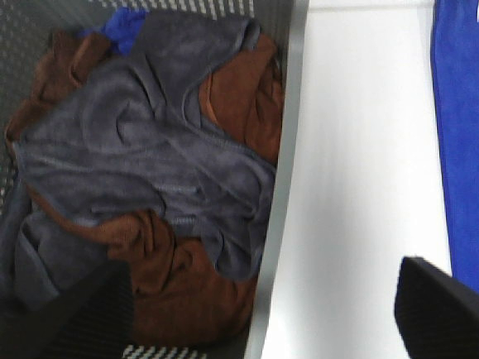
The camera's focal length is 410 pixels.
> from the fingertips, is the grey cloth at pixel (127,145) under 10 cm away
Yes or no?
No
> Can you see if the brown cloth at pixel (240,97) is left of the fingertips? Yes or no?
Yes
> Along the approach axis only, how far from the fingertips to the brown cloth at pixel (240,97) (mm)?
293 mm forward.
